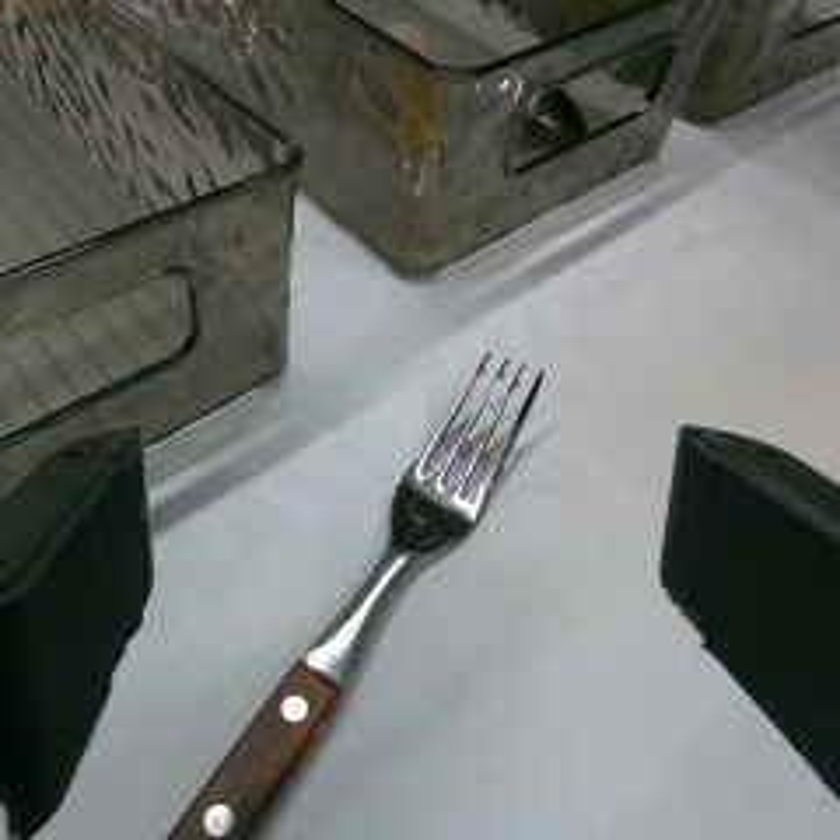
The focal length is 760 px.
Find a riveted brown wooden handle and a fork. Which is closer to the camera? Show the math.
Riveted brown wooden handle: at (281, 733), depth ~ 16.3 cm
Fork: at (449, 481), depth ~ 21.5 cm
Comparison: 16.3 < 21.5
Answer: riveted brown wooden handle
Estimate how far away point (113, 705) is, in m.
0.172
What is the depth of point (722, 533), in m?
0.088
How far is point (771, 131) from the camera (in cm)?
34.8
